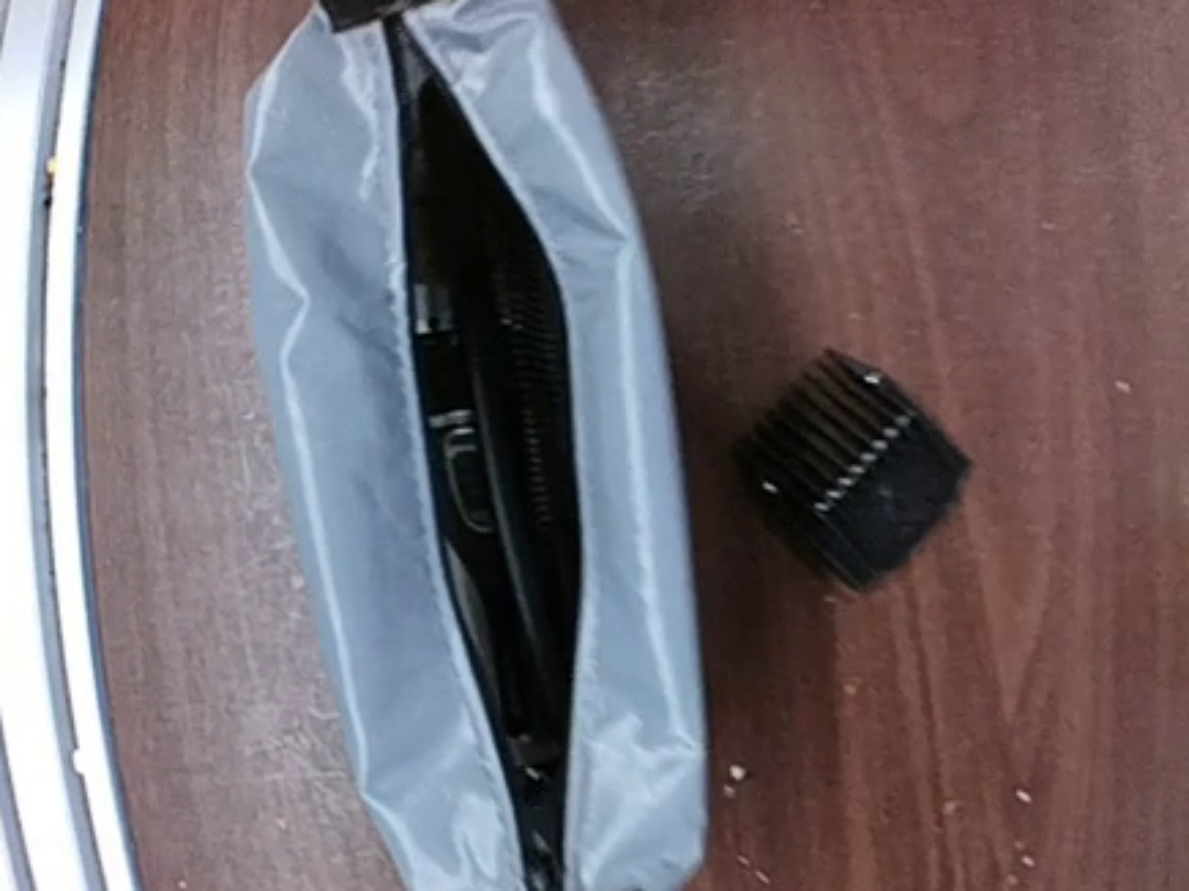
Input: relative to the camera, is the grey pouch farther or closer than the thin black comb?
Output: closer
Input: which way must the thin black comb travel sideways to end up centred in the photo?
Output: left
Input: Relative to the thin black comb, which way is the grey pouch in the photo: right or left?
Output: left
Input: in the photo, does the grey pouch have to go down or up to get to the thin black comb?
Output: down
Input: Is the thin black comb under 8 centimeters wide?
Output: yes
